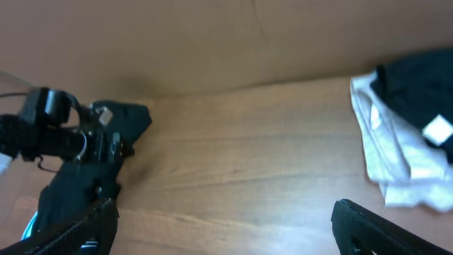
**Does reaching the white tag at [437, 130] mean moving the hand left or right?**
right

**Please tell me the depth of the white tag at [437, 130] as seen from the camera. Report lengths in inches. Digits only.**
13.4

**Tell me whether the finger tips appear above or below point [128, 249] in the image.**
above

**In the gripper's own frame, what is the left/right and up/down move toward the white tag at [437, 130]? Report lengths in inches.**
right 12.5; down 3.0

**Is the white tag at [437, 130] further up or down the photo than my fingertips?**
up

